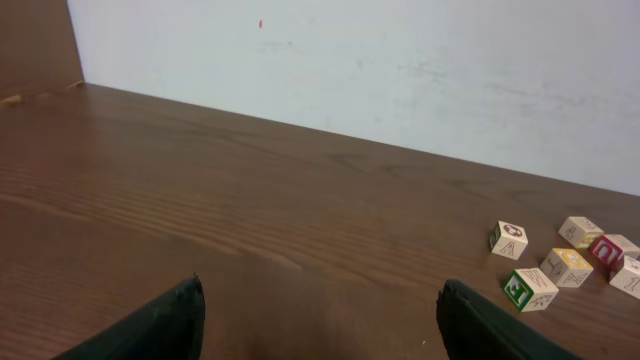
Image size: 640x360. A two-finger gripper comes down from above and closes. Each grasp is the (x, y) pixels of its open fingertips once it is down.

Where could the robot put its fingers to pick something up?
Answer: [[482, 239], [525, 252]]

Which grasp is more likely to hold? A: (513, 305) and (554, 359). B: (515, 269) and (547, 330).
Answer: B

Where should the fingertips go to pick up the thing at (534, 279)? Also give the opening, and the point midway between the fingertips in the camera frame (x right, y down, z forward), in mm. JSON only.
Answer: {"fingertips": [[486, 278], [563, 311]], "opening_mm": 74, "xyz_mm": [206, 116, 329]}

